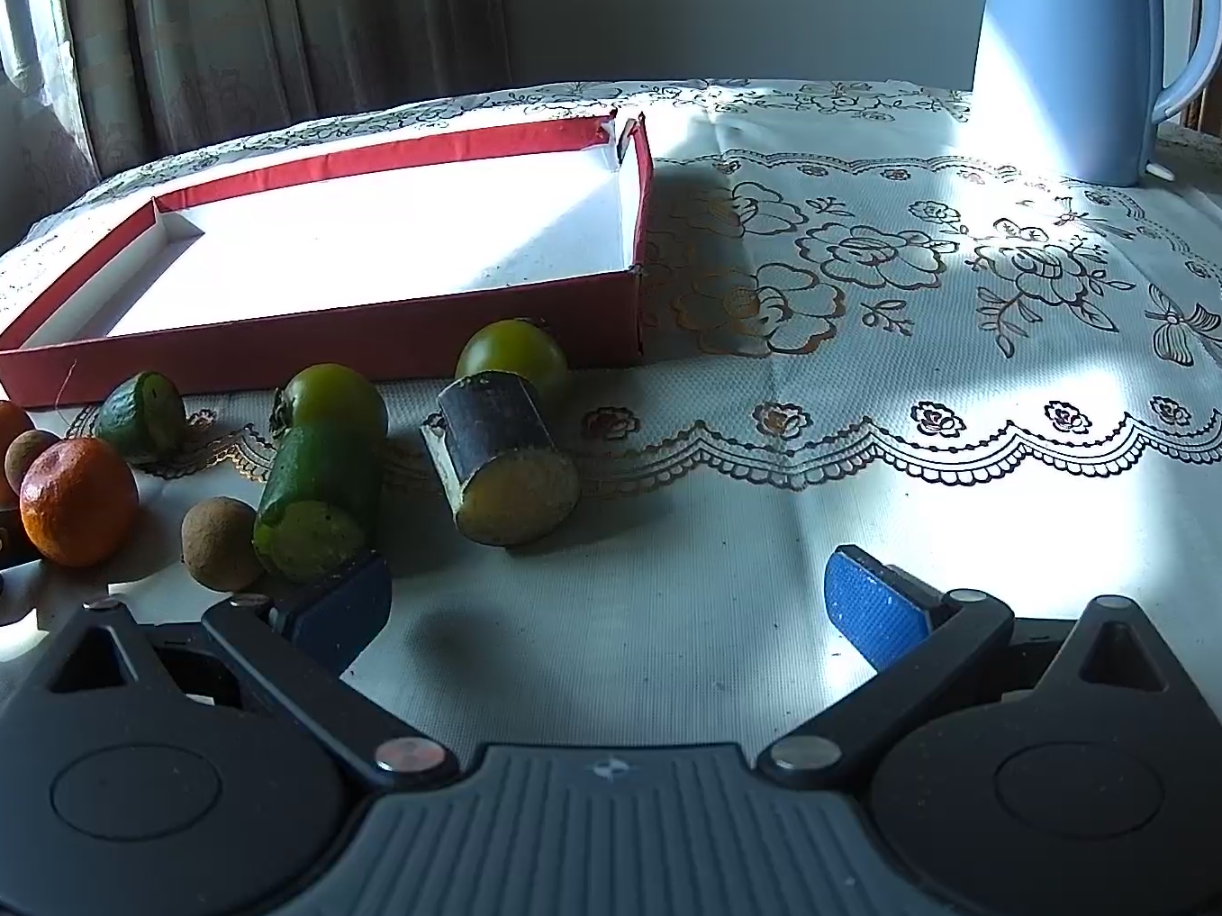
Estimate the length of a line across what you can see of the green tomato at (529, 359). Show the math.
Actual span ≈ 3.2 cm
Edge pixels: (467, 343), (568, 369)
Span in pixels = sqrt((568 - 467)^2 + (369 - 343)^2) = 104 px
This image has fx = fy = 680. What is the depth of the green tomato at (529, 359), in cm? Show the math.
Depth = focal length * actual span / span in pixels = 680 * 3.2 / 104 = 20.9 cm
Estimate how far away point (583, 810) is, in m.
0.050
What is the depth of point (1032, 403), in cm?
20.2
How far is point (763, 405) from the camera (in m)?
0.210
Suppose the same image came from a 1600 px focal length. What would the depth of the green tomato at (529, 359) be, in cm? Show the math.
Depth = focal length * actual span / span in pixels = 1600 * 3.2 / 104 = 49.2 cm
